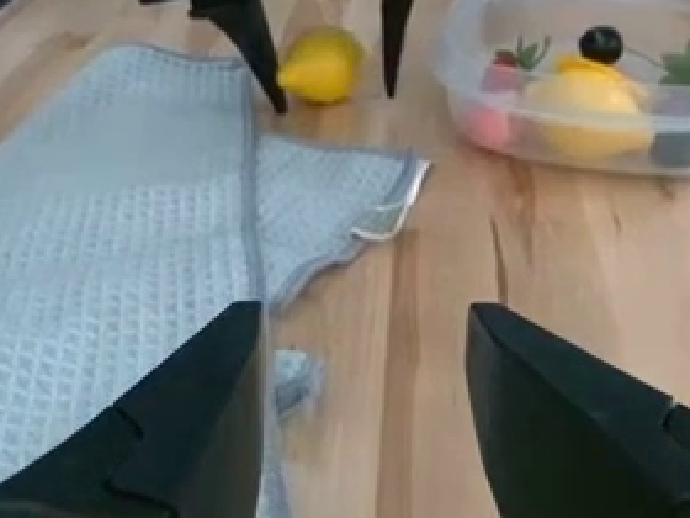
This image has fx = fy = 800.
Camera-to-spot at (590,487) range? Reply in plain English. 77mm from the camera.
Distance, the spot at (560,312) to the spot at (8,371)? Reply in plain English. The distance is about 200mm.
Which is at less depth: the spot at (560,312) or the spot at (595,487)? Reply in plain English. The spot at (595,487) is nearer the lens.
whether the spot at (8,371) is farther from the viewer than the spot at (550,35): No.
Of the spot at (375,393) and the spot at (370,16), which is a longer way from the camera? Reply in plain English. Looks like the spot at (370,16).
